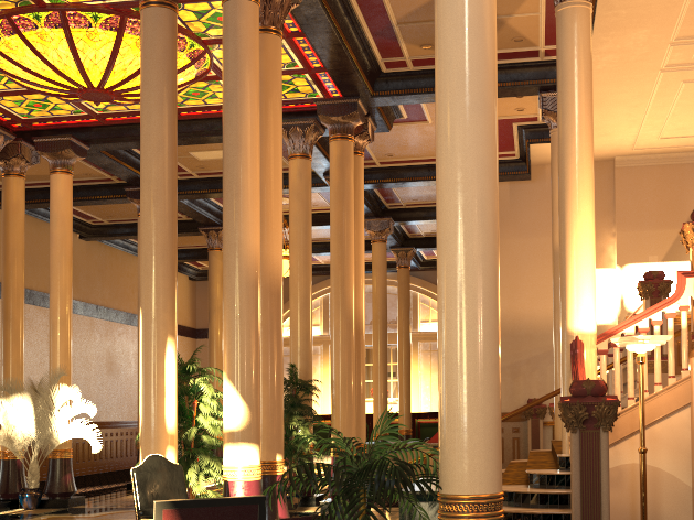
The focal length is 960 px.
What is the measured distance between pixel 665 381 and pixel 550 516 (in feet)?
18.4

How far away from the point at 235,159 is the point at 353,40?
3.90 m

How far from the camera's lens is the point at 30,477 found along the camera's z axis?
14835mm

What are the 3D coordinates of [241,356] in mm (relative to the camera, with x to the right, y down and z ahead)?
(-968, 906, 8973)

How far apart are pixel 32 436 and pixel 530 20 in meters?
9.47

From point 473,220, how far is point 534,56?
8.74m

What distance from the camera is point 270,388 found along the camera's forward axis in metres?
9.74

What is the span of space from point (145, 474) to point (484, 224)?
11.9 feet

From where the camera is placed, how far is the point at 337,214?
13993mm

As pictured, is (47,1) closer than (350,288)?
Yes

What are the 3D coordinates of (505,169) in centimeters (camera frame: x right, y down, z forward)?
(305, -173, 1867)

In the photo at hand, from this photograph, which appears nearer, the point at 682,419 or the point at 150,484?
the point at 150,484

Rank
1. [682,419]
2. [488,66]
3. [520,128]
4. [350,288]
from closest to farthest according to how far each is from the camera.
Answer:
[488,66] < [682,419] < [350,288] < [520,128]

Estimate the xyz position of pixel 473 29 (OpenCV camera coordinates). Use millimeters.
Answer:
(688, -1257, 5440)

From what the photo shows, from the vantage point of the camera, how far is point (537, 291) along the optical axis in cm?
1914

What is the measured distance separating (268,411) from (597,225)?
11.3 metres

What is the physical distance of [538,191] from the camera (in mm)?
19448

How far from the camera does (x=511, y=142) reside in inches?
690

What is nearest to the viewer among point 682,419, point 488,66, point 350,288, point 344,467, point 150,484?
point 344,467

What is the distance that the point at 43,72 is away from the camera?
492 inches

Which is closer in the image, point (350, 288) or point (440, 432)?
point (440, 432)

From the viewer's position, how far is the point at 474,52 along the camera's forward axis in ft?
17.8

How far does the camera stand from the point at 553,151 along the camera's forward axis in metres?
13.9
